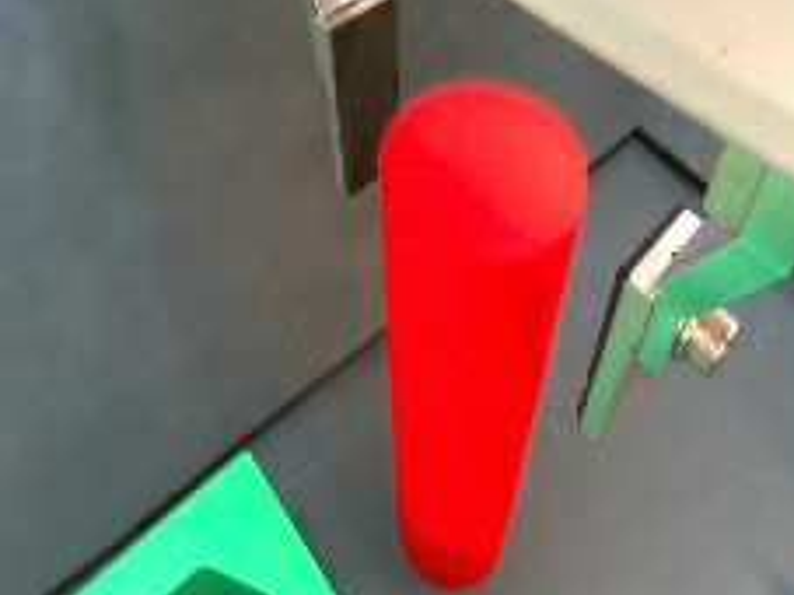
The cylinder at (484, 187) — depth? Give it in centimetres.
12.5 cm
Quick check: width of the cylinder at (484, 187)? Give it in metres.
0.043 m
